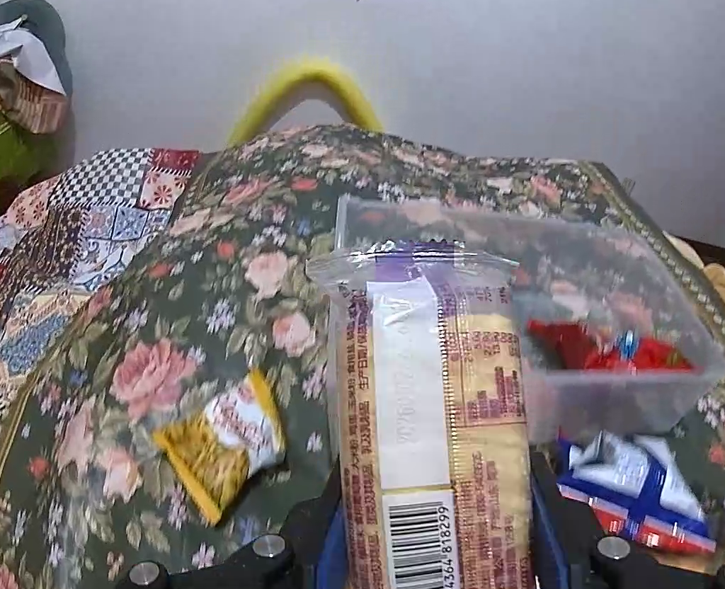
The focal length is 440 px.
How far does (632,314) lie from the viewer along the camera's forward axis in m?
0.318

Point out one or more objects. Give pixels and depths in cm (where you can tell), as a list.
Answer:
- red wrapper (598, 348): 22.1 cm
- yellow snack pouch (224, 441): 23.2 cm
- long biscuit packet (437, 462): 8.4 cm
- blue-and-white bag (634, 483): 15.7 cm
- clear plastic bin (628, 384)

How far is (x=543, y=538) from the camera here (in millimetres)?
74

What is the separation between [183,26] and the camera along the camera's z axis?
1115mm

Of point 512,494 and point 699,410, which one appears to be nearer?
point 512,494

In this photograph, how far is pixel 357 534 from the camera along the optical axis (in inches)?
3.15

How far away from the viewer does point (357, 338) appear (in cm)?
9.4

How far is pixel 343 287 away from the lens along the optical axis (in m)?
0.102

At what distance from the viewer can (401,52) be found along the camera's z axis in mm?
1239

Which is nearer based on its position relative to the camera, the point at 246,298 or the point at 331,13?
the point at 246,298

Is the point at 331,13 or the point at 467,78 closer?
the point at 331,13

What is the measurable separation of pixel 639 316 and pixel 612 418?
122 millimetres

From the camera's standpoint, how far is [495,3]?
111.6cm

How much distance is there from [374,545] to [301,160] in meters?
0.514

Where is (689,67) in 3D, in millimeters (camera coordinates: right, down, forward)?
(1187, -956, 1168)

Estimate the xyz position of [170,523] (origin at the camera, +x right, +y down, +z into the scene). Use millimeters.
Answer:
(-118, 125, 209)

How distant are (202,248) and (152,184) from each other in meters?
0.531

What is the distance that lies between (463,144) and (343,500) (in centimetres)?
152.8
